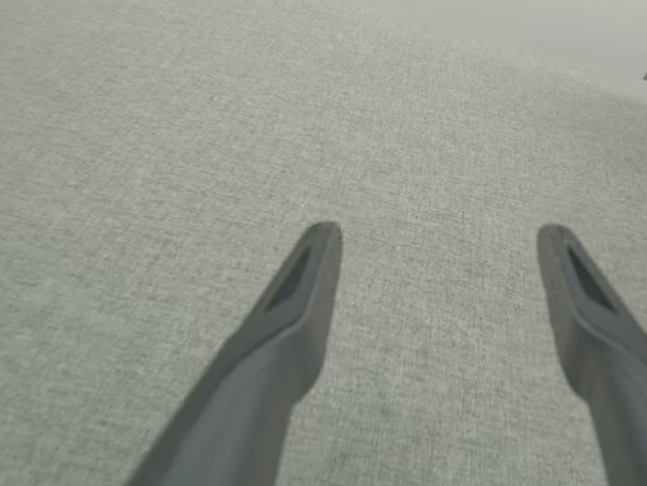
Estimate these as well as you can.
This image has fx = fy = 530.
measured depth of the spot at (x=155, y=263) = 19.7 cm
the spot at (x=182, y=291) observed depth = 18.9 cm
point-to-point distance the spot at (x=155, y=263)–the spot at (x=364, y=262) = 7.1 cm
